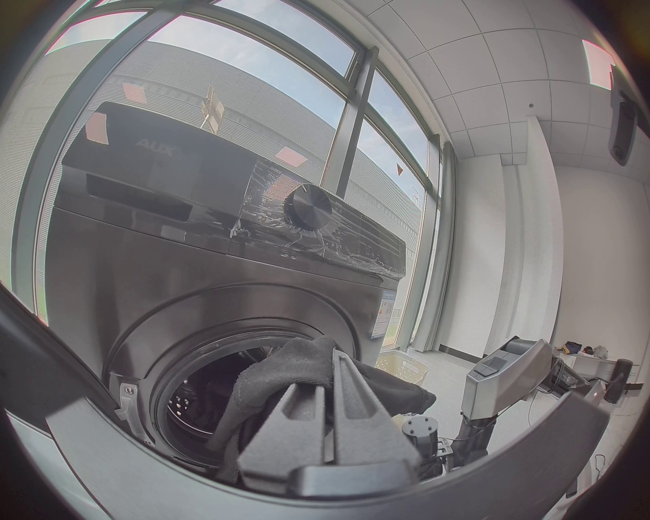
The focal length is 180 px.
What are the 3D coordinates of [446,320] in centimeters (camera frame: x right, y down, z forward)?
(162.0, 82.4, 198.1)

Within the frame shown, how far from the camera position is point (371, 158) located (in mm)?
1260

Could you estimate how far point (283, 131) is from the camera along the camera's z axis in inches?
33.69

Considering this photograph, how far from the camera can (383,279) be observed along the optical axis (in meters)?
0.353

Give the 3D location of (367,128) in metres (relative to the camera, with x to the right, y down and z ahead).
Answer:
(0.342, -1.049, 1.201)

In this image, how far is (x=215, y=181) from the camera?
5.95 inches

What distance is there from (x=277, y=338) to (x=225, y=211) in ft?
0.567

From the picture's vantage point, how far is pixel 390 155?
1.426 meters

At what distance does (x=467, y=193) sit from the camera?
2036mm

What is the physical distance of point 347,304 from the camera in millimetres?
298

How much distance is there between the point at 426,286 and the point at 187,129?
2.387 meters

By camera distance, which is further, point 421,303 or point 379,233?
point 421,303

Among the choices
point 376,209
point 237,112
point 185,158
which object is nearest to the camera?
point 185,158

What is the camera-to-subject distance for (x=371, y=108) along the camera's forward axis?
1.115m

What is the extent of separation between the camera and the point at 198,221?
0.148 m

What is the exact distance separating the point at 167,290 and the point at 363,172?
4.400ft

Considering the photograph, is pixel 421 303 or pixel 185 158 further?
pixel 421 303

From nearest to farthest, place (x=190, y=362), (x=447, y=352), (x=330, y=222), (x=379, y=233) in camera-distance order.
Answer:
(x=190, y=362)
(x=330, y=222)
(x=379, y=233)
(x=447, y=352)

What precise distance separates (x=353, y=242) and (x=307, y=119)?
1.091m

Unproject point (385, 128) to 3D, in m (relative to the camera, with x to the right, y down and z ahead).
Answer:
(0.520, -1.127, 1.257)

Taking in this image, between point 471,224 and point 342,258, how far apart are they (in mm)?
2647

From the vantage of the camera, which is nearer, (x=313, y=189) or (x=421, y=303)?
(x=313, y=189)

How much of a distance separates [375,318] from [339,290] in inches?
5.47
